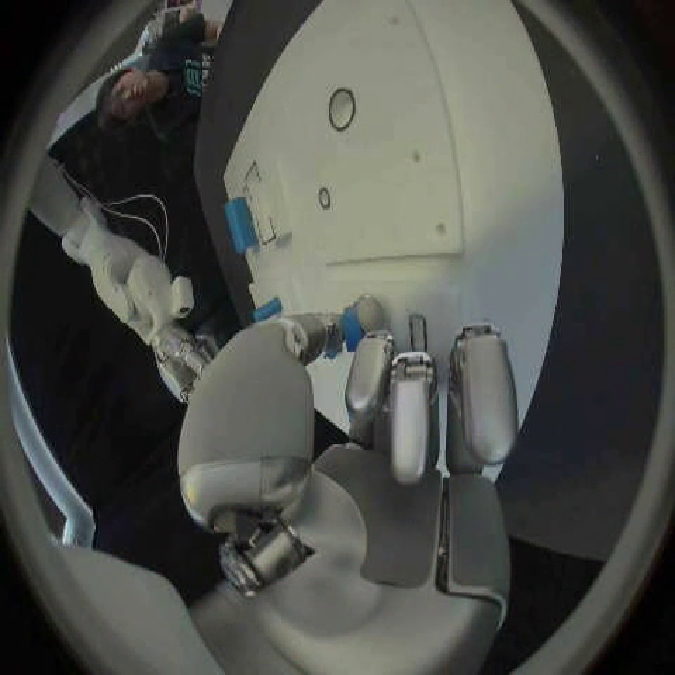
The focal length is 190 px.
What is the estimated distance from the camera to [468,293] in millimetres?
88

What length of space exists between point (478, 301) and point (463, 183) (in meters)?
0.050

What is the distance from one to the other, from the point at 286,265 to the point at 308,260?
48 mm

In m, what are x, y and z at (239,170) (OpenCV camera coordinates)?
(-0.138, -0.182, 0.202)

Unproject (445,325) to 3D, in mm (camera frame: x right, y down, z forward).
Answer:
(64, -5, 105)

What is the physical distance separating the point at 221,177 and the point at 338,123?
0.313 m

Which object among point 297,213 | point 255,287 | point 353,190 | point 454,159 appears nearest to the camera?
point 454,159

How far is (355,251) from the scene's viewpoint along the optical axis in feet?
0.421

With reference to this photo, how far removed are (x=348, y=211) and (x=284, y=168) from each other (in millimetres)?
84

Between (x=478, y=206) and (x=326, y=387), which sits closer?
(x=478, y=206)

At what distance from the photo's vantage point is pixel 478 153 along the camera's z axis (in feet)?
0.183

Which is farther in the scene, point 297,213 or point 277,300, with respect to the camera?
point 277,300

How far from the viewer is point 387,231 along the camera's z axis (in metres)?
0.105

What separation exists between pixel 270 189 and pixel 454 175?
0.160 meters

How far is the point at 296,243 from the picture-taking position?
0.600 ft

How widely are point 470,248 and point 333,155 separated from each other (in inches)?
3.76

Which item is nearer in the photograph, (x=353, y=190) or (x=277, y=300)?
(x=353, y=190)

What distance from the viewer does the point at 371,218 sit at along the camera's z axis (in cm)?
10.8

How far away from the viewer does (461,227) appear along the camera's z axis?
76 mm

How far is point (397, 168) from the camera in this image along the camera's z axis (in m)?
0.083

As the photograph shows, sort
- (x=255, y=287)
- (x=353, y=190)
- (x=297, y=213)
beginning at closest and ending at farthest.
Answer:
(x=353, y=190) → (x=297, y=213) → (x=255, y=287)

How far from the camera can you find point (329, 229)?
137 mm

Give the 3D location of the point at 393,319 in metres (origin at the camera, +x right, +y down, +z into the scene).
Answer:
(0.038, -0.009, 0.132)
